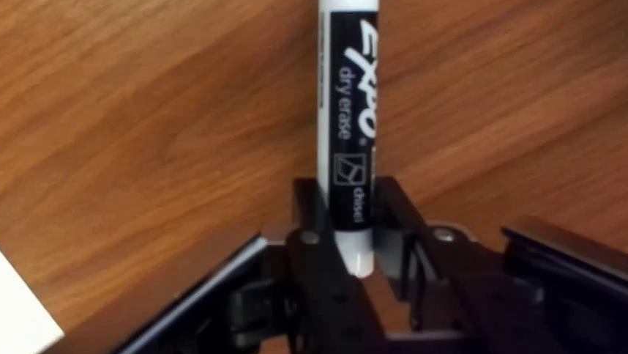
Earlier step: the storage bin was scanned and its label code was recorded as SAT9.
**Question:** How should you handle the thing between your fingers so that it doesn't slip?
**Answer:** Keep a steady, moderate grip around its barrel and move it smoothly.

**Question:** Of the two, pixel 361,247 and pixel 585,277, which is closest to the camera?
**Answer:** pixel 585,277

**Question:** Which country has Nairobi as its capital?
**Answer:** Kenya

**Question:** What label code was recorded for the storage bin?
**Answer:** SAT9

**Question:** Estimate how far from the lens pixel 52,73 is. Answer in cm. Just the number.
**Answer:** 18.8

**Question:** How far away from the viewer does pixel 346,34 sit (cm)? Just the number.
**Answer:** 14.4

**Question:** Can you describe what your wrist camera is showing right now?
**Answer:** An Expo dry erase marker with a black and white barrel is between the dark fingers of my gripper. Below it is a brown wood-grain surface, and a bright white patch shows at the lower left edge.

**Question:** Pixel 394,155 or the marker at 348,83: which one is farther away from the camera?
**Answer:** pixel 394,155

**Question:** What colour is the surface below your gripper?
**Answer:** It is a warm brown with a wood-grain pattern.

